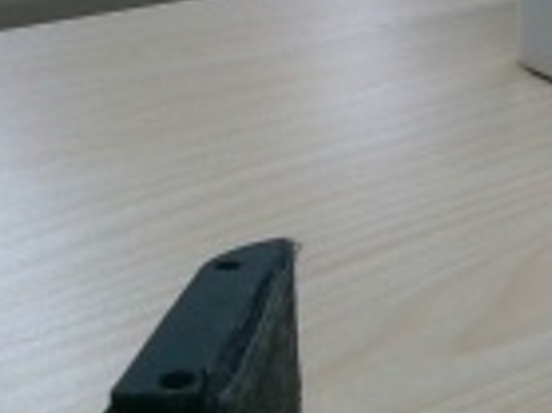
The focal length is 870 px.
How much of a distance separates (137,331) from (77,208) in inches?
2.98

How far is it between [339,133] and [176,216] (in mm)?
77

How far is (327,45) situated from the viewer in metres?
0.417

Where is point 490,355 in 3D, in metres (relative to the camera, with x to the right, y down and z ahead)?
(0.051, 0.036, 0.200)

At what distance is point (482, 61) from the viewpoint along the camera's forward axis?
38.4cm

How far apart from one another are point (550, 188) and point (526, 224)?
0.085 ft

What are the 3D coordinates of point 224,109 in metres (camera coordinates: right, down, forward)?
(-0.019, -0.038, 0.353)

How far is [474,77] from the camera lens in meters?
0.368

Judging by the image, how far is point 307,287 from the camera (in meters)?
0.234

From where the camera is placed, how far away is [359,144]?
0.313 meters

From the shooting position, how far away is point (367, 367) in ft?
0.661

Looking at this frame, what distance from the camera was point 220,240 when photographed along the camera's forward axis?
0.261 m

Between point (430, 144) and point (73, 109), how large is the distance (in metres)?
0.148

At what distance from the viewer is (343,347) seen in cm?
21.0

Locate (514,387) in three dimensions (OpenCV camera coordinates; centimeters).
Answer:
(5.4, 4.1, 18.9)

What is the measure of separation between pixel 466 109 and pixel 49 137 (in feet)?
0.517

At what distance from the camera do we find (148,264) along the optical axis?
25.3 centimetres
